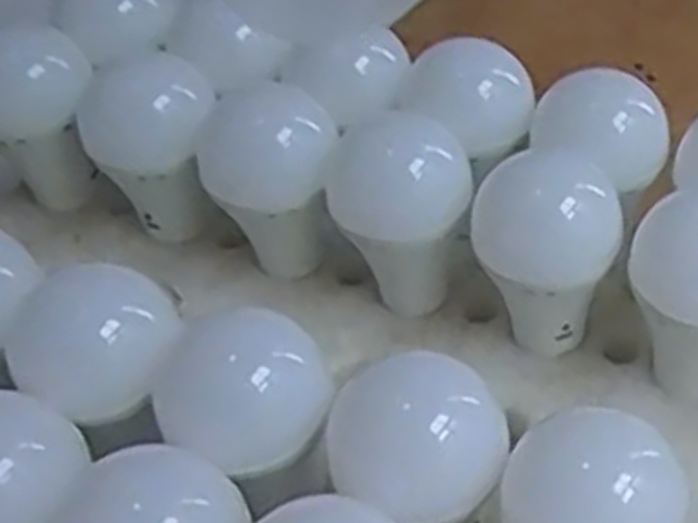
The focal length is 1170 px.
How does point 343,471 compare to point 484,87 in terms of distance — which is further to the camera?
point 484,87

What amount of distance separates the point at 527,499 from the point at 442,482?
0.04m

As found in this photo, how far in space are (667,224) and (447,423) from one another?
134 mm

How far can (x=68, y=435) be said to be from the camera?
0.47 metres

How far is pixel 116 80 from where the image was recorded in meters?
0.59

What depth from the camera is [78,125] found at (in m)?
0.60

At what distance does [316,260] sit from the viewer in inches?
23.98

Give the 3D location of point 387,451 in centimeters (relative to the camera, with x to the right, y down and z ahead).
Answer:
(1.4, 6.7, 42.2)

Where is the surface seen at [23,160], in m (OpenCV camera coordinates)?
(-0.165, -0.053, 0.645)

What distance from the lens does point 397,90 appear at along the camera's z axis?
1.866 ft

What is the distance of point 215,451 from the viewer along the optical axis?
45.0 cm

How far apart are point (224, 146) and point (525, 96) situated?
0.15m

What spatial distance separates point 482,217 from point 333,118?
10.1 cm

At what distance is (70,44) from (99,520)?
299 millimetres

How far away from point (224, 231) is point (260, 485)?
210 millimetres

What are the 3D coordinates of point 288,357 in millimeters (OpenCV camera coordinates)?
(-22, 37, 465)

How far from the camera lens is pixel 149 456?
1.418 ft

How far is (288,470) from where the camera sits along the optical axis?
0.45 metres

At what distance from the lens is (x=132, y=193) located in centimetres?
60.3
